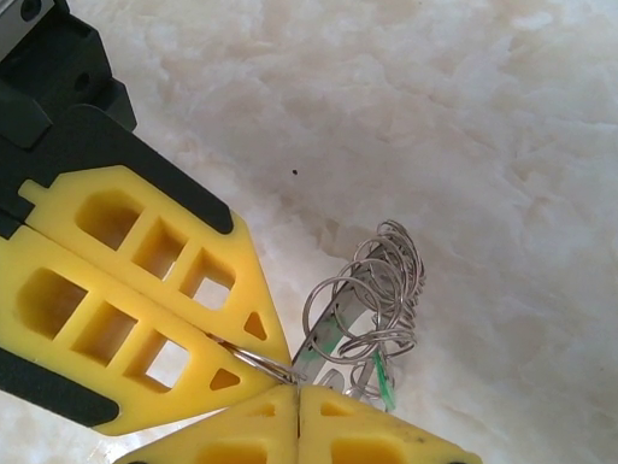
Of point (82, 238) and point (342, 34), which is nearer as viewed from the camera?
point (82, 238)

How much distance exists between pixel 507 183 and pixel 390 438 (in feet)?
0.796

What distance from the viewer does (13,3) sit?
0.311ft

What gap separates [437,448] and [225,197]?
27.0cm

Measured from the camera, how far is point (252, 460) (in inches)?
2.83

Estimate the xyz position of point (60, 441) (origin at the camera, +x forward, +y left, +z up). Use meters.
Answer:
(0.271, 0.145, -0.123)

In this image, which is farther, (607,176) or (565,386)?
(607,176)

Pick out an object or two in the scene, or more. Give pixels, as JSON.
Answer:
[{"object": "green strip", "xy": [382, 391]}]

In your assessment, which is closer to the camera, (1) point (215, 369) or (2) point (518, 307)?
(1) point (215, 369)

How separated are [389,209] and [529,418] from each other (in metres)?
0.134

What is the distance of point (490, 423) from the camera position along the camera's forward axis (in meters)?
0.230

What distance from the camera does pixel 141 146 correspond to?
94 mm

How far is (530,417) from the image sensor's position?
227 millimetres

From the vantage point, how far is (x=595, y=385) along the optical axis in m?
0.227

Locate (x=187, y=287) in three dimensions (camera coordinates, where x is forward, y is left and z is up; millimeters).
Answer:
(101, 26, -12)

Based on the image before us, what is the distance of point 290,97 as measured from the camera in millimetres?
347

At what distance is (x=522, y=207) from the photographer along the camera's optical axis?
27.3cm

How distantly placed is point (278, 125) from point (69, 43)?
0.229m
